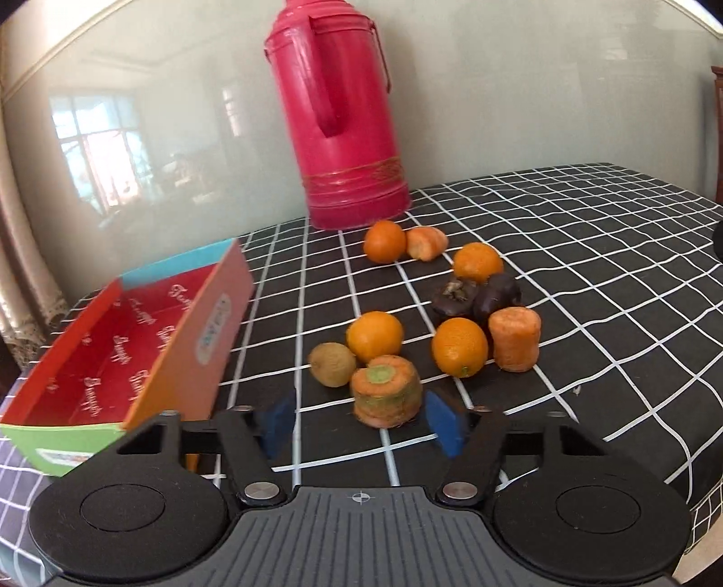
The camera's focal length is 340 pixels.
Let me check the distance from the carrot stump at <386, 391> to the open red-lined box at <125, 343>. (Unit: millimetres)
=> ~293 mm
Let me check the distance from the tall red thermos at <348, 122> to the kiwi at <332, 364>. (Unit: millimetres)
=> ~302 mm
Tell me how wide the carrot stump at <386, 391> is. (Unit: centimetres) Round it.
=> ~3 cm
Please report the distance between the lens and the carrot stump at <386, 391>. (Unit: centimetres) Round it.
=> ~15 cm
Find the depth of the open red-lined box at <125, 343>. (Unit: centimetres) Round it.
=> ~29 cm
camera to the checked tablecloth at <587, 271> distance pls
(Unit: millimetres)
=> ~233 mm
